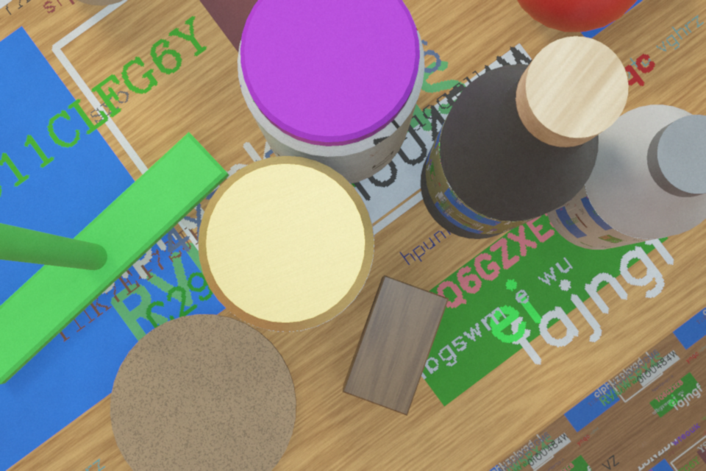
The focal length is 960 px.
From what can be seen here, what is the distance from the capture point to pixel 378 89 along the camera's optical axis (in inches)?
15.16

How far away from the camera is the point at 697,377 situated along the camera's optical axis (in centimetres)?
137.3

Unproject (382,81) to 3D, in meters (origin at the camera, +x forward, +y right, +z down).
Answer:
(0.385, 0.012, -0.062)

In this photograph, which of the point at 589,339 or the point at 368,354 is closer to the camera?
the point at 368,354

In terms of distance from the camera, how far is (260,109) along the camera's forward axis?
387mm

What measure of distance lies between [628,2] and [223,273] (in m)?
0.240

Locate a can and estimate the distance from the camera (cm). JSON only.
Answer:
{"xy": [286, 243], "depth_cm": 39.9}

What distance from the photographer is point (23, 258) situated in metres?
0.381

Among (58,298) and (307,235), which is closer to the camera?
(307,235)

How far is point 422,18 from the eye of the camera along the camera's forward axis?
51.7 cm

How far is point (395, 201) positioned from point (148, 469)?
0.190 metres

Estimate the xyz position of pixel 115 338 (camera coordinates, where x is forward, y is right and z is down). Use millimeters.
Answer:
(506, -125, 54)

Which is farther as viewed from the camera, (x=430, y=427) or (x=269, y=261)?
(x=430, y=427)

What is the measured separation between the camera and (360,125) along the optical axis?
0.384 m

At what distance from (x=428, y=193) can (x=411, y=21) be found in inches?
4.34

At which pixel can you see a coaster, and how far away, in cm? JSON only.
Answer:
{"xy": [203, 398], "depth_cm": 50.0}

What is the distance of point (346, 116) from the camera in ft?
1.261

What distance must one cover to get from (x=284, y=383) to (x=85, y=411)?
106 millimetres

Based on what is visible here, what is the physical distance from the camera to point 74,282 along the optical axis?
19.52 inches
